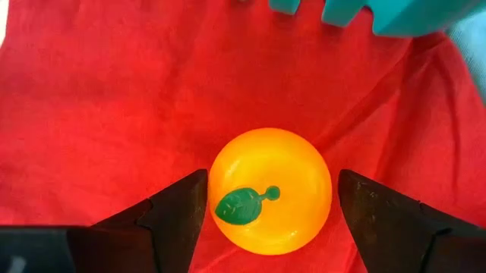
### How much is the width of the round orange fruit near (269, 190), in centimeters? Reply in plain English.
The span of the round orange fruit near (269, 190) from edge to edge is 5.0 centimeters.

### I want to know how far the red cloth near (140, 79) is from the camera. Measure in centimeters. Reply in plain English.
The depth of the red cloth near (140, 79) is 13.5 centimeters.

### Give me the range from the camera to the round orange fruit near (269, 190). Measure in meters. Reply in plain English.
The z-distance from the camera to the round orange fruit near (269, 190) is 0.095 meters.

